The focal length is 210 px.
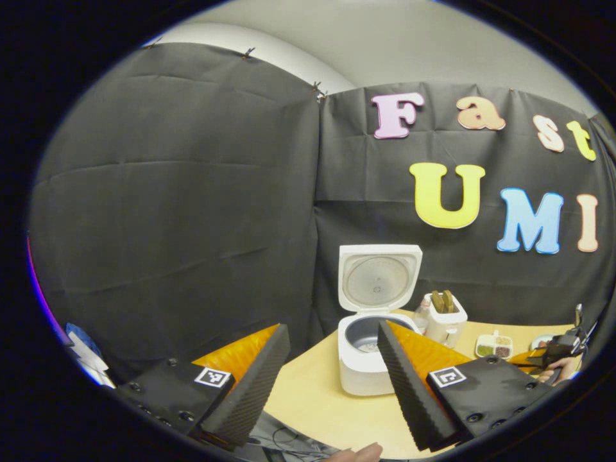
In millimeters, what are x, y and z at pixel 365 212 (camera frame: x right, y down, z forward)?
(320, -117, 1108)

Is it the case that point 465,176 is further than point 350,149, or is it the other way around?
point 350,149

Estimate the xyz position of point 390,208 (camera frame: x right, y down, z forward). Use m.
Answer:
(0.434, -0.135, 1.015)

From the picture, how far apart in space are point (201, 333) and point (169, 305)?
21.9 centimetres

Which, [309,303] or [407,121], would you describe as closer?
[407,121]

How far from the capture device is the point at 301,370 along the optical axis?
1.809 ft

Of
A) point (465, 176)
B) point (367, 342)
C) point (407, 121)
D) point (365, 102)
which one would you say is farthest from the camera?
point (365, 102)

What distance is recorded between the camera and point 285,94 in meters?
1.01

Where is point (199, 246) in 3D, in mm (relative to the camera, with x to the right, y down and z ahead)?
(-438, 66, 737)

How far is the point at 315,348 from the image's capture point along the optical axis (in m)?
0.69

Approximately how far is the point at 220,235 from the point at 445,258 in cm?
105.5

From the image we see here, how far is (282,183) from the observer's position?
106.9 centimetres

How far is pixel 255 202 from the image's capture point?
0.95 meters

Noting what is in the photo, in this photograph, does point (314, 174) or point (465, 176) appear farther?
point (314, 174)

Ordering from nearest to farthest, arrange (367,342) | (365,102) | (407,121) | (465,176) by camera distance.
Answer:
(367,342), (465,176), (407,121), (365,102)

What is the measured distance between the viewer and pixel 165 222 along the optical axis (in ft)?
2.03

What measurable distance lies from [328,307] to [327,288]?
16.3 centimetres

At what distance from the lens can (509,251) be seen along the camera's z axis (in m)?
0.60

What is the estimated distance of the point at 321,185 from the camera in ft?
4.24

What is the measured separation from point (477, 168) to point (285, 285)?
124.2 centimetres

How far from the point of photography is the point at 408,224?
95.4 cm

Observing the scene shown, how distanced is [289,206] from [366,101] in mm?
944

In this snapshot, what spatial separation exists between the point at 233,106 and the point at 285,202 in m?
0.65
